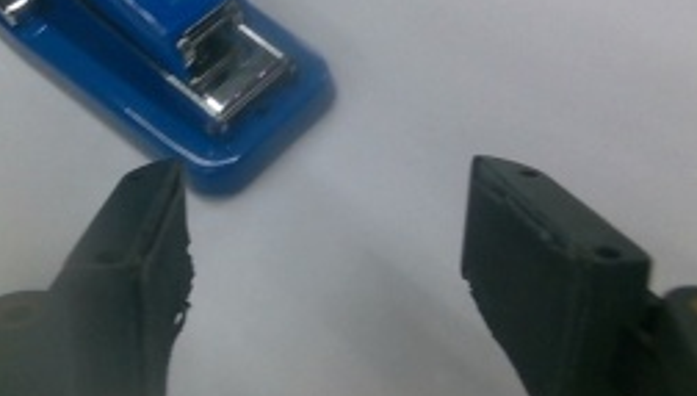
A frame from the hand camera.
**Question:** delta depth the point at x=502, y=109 vs the point at x=391, y=383? A rough figure will do.
**Answer:** About 33 mm

**Question:** Tell me if the point at x=524, y=314 is farther away than the point at x=579, y=173.
**Answer:** No

**Question:** dist the point at x=391, y=383 to the point at x=311, y=220? A rough figure will do.
**Answer:** About 42 mm

**Question:** Now find how far the point at x=502, y=109 is from the point at x=524, y=314. A rough figure will do.
**Answer:** About 89 mm

**Question:** Estimate the true distance between the point at x=311, y=175 and the point at x=374, y=258. A rough figure will do.
**Answer:** About 27 mm

**Question:** How much distance separates the camera from the point at x=374, y=258? A rough figure will do.
**Answer:** About 142 mm

**Question:** What is the distance between the camera and the point at x=311, y=220? A rough figure will do.
**Answer:** About 147 mm

**Question:** Distance of the point at x=311, y=175 from the lens? A rough figure will do.
**Answer:** About 153 mm

